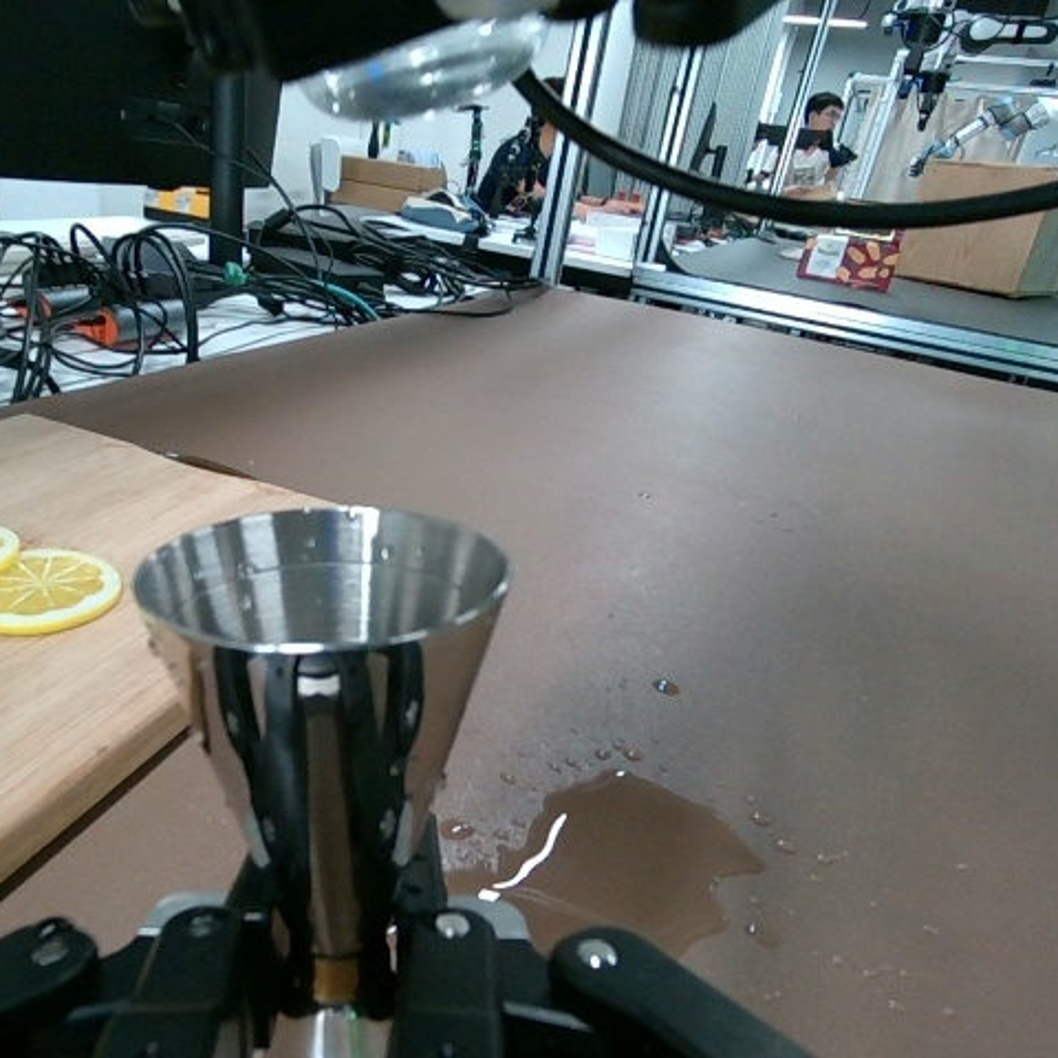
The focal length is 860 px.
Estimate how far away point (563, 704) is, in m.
0.331
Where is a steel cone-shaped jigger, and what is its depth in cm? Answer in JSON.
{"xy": [358, 699], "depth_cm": 8.9}
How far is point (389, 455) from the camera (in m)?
0.561
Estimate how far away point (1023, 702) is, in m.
0.379
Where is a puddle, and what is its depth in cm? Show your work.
Pixel: (622, 854)
Endpoints: (533, 820), (709, 933)
Span in the image = √((709 - 533)² + (933 - 820)²) = 209 px
Real span ≈ 5.9 cm
Distance = focal length × real span / span in the image = 860 × 5.9 / 209 = 24.3 cm
